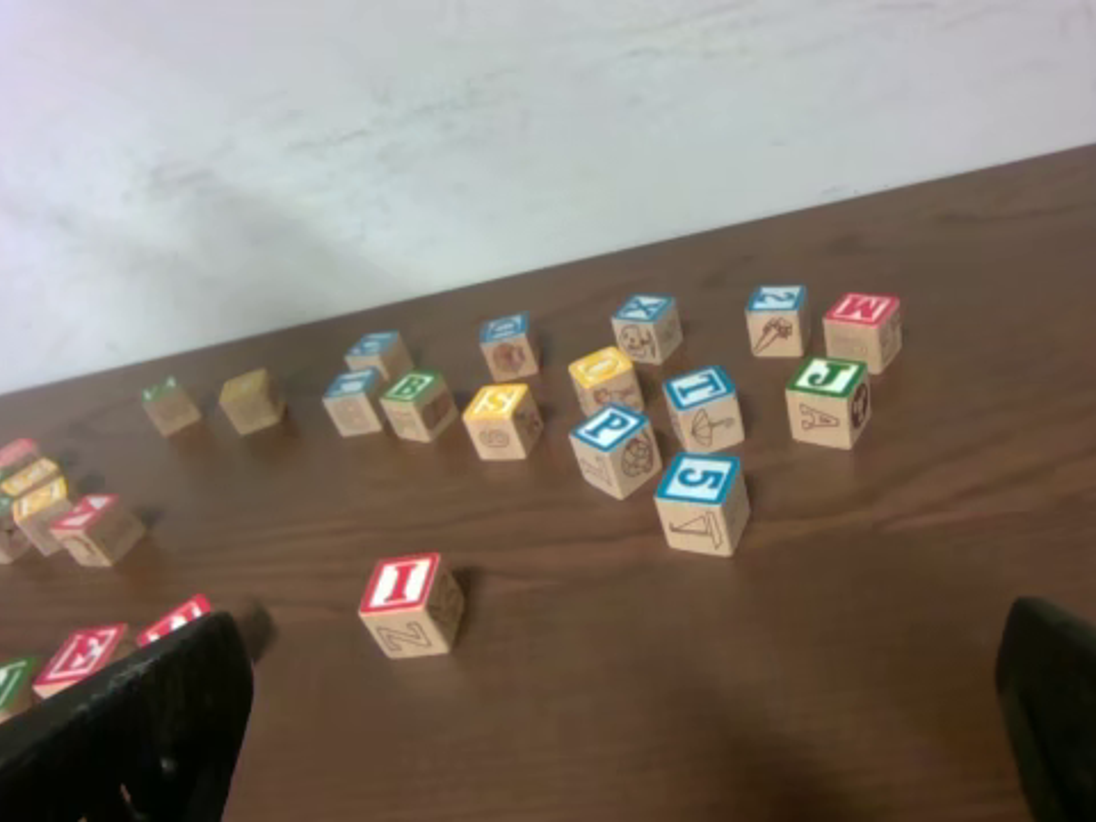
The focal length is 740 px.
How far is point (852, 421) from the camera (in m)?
0.340
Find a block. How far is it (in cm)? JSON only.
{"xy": [412, 608], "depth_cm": 29.2}
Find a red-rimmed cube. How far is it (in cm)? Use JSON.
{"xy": [861, 320], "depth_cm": 37.7}
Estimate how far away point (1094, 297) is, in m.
0.395
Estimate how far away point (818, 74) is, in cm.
53.3
